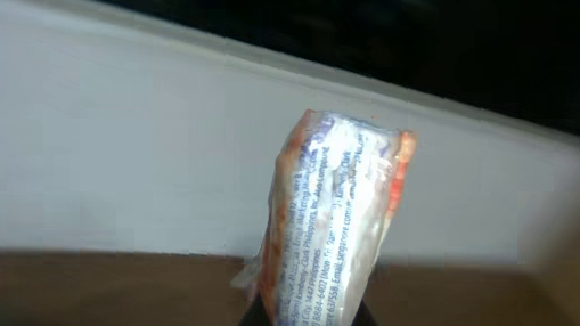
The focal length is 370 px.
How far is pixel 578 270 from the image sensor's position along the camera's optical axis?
93.6 centimetres

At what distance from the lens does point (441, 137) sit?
2.218 feet

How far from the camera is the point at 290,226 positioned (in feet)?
0.24

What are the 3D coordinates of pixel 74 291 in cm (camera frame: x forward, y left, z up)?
(52.9, 30.9, -18.4)

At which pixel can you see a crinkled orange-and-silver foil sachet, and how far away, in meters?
[333, 229], 0.072 meters

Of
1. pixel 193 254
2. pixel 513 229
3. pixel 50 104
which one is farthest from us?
pixel 513 229

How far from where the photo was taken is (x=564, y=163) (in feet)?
2.72

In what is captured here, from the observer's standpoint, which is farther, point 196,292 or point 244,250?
point 244,250

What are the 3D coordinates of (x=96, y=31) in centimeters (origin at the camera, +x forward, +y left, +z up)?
(44.2, 22.5, 15.3)

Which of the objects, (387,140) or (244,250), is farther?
(244,250)

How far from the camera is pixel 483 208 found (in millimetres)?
835

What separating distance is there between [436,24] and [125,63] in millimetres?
493

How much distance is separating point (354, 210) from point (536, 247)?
118.1 cm

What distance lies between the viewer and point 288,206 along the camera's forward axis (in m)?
0.07

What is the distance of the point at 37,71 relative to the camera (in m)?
0.45

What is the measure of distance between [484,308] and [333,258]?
0.94 metres

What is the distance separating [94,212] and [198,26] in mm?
318

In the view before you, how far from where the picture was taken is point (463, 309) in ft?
2.65
